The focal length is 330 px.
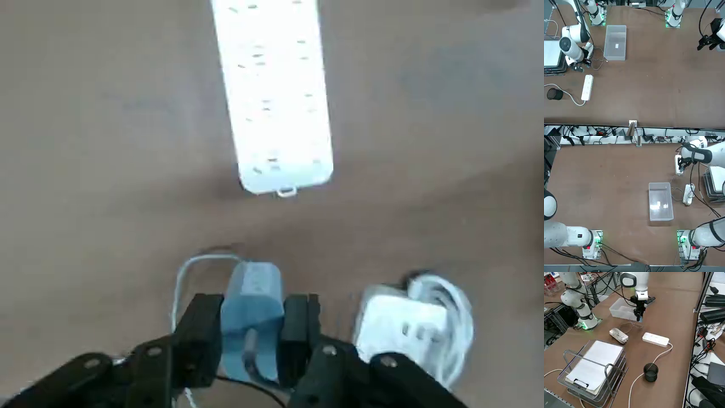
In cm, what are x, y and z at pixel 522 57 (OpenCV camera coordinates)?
(23.3, -14.1, 30.7)

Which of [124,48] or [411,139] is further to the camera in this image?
[411,139]

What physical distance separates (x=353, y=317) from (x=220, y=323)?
0.25 m

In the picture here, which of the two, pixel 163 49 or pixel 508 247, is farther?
pixel 508 247

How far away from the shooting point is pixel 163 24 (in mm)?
263

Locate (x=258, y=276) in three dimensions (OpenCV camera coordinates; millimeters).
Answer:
(-7, 31, 147)

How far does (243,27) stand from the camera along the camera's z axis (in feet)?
0.82

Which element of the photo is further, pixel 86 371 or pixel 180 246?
pixel 180 246

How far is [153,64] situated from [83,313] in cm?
23.3

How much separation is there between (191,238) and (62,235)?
0.11m

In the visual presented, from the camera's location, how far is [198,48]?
27.0 centimetres

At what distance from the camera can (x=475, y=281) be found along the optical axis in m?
0.35

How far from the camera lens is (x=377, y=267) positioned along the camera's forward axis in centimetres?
33.3

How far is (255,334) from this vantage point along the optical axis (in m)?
0.13

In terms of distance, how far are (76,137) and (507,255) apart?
437 millimetres

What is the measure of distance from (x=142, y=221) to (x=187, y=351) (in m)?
0.21

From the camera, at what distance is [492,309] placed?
362mm

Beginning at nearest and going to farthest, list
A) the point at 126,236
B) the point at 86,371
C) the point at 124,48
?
the point at 86,371
the point at 124,48
the point at 126,236

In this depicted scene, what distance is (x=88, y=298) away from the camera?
302 millimetres

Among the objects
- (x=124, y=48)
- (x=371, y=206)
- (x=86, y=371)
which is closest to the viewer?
(x=86, y=371)

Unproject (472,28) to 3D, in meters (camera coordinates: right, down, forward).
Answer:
(0.180, -0.163, 0.295)

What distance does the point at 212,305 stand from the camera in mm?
129

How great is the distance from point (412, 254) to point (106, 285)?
11.80 inches
